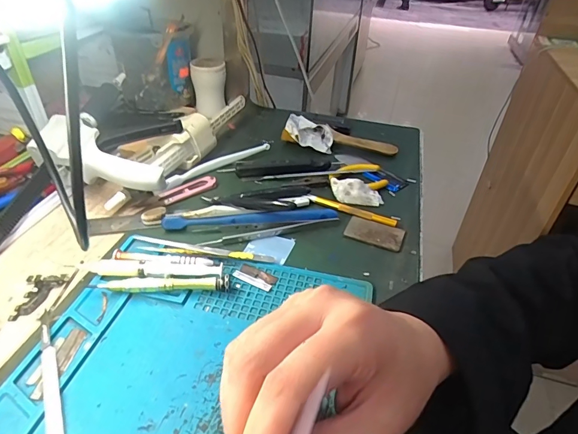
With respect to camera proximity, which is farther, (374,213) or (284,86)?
(284,86)

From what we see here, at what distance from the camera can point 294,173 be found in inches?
19.61

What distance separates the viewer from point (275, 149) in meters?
0.548

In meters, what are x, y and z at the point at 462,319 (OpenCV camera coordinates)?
(0.111, 0.066, 0.251)

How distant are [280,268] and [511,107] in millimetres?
918

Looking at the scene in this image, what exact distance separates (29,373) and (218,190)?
262 millimetres

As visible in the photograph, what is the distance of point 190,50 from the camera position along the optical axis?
618 millimetres

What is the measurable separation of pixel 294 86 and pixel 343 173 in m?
0.870

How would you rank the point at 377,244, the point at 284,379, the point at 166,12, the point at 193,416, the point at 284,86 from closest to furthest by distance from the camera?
the point at 284,379
the point at 193,416
the point at 377,244
the point at 166,12
the point at 284,86

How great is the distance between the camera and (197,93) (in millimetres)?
624

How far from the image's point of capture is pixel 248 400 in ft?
0.533

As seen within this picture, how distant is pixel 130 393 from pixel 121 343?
1.76 inches

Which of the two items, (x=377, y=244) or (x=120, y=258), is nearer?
(x=120, y=258)

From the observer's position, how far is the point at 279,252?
15.70 inches

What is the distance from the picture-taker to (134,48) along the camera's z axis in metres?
0.562

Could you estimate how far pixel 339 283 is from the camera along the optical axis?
1.204 feet

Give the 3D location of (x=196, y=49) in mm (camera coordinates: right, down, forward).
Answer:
(-152, -275, 645)

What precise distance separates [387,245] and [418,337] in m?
0.211

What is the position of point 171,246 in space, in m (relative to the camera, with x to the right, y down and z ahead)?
(-0.114, 0.028, 0.383)

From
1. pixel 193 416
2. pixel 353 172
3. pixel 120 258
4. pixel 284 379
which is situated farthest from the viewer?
pixel 353 172

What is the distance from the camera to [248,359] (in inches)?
6.59

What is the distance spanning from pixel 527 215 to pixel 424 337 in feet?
2.571

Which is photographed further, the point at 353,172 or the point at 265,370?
the point at 353,172
